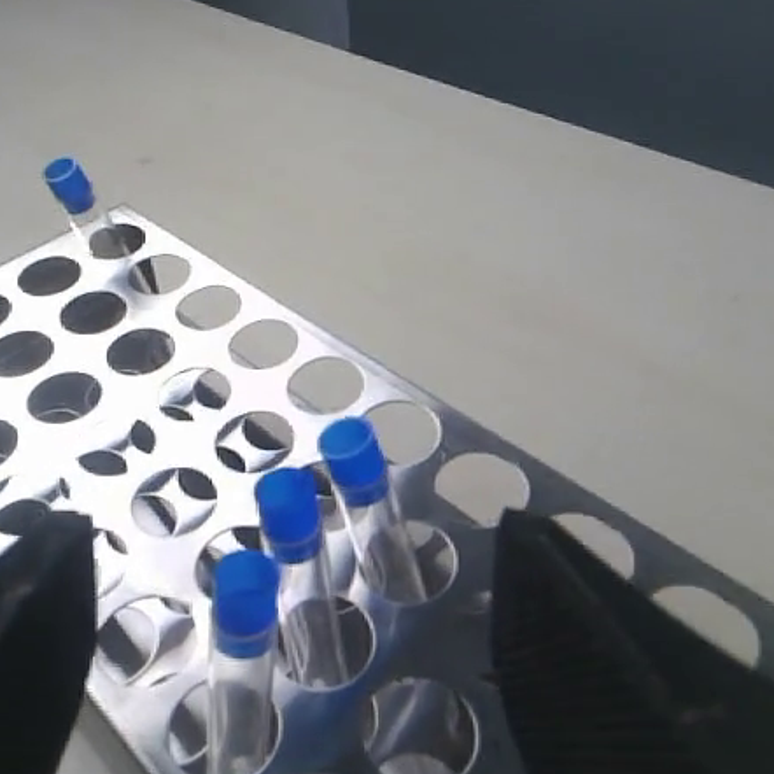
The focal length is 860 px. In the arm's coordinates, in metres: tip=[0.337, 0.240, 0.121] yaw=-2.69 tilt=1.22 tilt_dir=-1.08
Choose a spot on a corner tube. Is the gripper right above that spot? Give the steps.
Corner tube: pixel (67, 188)
Where the gripper would land: (322, 769)
Error right in the image: about -0.074 m
Error up in the image: about 0.167 m
Image right, in the arm's axes = (cos(yaw), sin(yaw)) = (cos(-2.69), sin(-2.69)) = (-0.900, -0.436)
Image up, in the arm's axes = (-sin(yaw), cos(yaw)) = (0.436, -0.900)
Move = error right * image right + error up * image up = -0.074 * (-0.900, -0.436) + 0.167 * (0.436, -0.900) = (0.139, -0.118) m
Goal = tip + move = (0.337, 0.240) + (0.139, -0.118) = (0.476, 0.122) m
Length of the move = sqrt(0.139^2 + (-0.118)^2) = 0.182 m
Lined up (within 0.02 m)? 0.182 >= 0.02, so no
